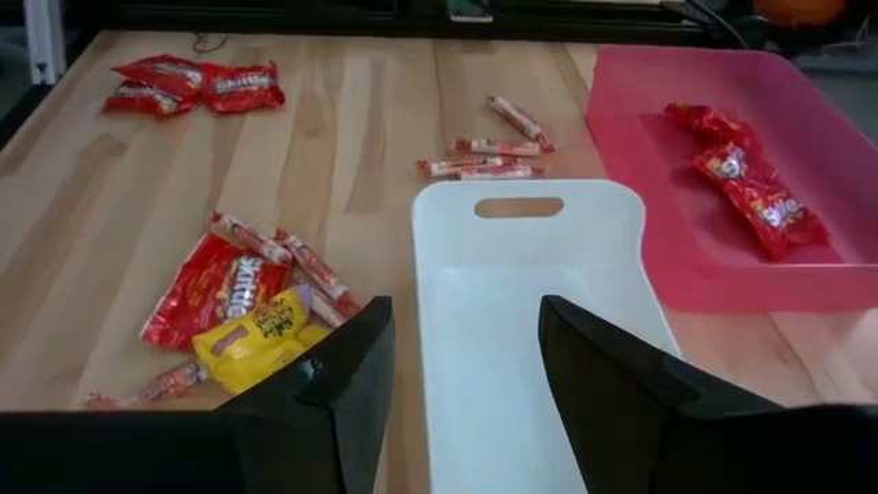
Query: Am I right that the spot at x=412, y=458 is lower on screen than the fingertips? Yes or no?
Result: Yes.
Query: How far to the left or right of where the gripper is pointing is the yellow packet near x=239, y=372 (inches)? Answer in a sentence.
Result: The arm's lateral step to align the jaws with the yellow packet near x=239, y=372 is 4.7 inches left.
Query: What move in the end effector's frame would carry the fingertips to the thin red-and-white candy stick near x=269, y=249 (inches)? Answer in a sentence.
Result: Measured from the fingertips in gripper coordinates, the thin red-and-white candy stick near x=269, y=249 lies 5.0 inches left, 2.1 inches down and 7.5 inches forward.
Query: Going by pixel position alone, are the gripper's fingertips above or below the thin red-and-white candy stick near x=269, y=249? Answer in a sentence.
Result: In the image, the gripper's fingertips are below the thin red-and-white candy stick near x=269, y=249.
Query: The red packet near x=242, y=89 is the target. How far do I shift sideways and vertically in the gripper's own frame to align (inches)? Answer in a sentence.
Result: To center the red packet near x=242, y=89 on the tool axis, the gripper moves 7.8 inches left and 1.8 inches up.
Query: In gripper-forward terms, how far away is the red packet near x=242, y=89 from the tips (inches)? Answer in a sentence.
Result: In the gripper's forward direction, the gap from the tips to the red packet near x=242, y=89 measures 14.0 inches.
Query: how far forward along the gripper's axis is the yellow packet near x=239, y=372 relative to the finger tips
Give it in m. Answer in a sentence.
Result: The along-axis distance from the fingertips to the yellow packet near x=239, y=372 works out to 0.108 metres.
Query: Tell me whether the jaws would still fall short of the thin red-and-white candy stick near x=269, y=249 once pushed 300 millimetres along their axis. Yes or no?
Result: No.
